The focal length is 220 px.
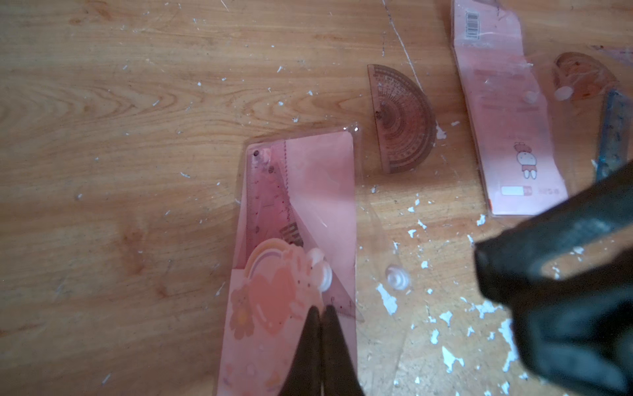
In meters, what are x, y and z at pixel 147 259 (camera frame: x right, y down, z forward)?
(-0.106, 0.039, 0.136)

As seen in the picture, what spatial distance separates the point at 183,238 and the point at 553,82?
0.388 m

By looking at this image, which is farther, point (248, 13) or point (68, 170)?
point (248, 13)

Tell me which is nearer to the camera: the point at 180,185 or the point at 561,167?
the point at 180,185

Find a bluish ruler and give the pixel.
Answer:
[617,133]

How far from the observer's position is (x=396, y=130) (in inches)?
7.53

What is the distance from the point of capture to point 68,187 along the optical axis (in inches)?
5.49

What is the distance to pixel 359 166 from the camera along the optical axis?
0.579ft

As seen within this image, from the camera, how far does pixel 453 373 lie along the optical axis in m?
0.147

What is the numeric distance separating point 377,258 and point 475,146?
0.137 metres

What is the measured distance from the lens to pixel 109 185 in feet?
0.471

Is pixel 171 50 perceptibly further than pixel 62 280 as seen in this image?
Yes

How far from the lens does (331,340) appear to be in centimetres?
7.4

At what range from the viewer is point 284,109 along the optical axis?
0.589ft

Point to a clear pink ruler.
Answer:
[261, 196]

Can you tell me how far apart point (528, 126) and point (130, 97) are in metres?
0.337

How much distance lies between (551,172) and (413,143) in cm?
12.9

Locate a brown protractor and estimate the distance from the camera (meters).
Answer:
(401, 120), 0.195 meters

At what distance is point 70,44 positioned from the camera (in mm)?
164

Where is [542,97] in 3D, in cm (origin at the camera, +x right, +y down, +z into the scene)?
(22.0, -8.7, 21.9)
